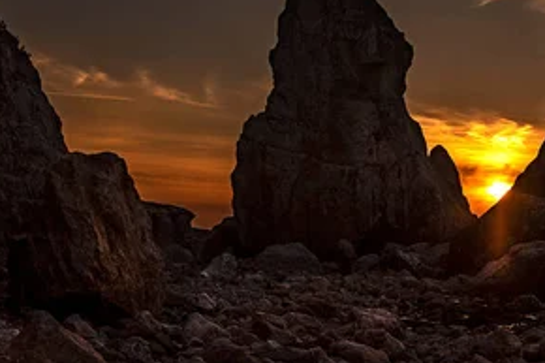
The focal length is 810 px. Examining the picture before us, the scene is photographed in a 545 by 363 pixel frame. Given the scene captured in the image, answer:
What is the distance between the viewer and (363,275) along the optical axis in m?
25.0

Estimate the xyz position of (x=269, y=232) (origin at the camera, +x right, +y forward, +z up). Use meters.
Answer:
(-0.08, 33.97, -2.10)

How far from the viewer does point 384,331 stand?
12.6 m

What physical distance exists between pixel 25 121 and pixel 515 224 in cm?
1864

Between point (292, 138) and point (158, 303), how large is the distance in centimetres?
2110

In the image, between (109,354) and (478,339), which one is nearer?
(109,354)

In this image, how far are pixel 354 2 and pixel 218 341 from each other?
2743 cm

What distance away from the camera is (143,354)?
35.2ft

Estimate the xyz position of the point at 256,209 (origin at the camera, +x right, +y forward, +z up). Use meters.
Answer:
(-0.64, 34.30, -1.17)

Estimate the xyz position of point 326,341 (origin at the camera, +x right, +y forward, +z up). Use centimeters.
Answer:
(79, 1190, -233)

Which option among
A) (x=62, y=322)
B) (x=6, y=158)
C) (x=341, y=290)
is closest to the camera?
(x=62, y=322)

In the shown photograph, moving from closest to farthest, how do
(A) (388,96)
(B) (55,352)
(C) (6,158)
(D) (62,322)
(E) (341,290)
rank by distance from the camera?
(B) (55,352)
(D) (62,322)
(E) (341,290)
(C) (6,158)
(A) (388,96)

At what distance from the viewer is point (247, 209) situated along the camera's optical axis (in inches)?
1360

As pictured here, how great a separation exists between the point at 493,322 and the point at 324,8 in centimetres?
2274

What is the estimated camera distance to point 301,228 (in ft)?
109

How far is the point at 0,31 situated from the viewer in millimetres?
33381

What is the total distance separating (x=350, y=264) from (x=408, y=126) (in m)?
8.66

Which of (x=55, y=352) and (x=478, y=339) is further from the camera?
(x=478, y=339)

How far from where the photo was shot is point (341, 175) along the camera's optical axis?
33.1m

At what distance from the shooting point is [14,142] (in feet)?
99.2

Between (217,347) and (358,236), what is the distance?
22.5 meters

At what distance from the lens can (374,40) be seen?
35346 millimetres

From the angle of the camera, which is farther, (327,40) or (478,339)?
(327,40)
